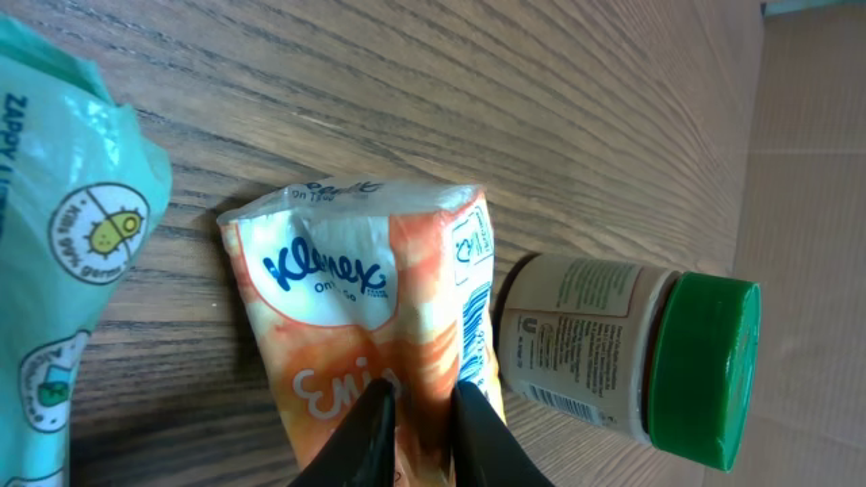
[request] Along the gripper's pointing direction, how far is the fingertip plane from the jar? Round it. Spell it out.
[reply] Five centimetres
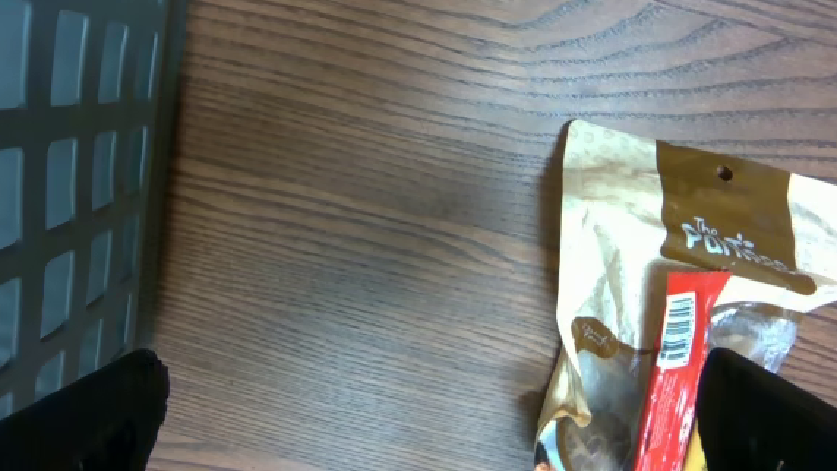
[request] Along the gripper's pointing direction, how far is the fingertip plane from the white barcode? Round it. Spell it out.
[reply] Nine centimetres
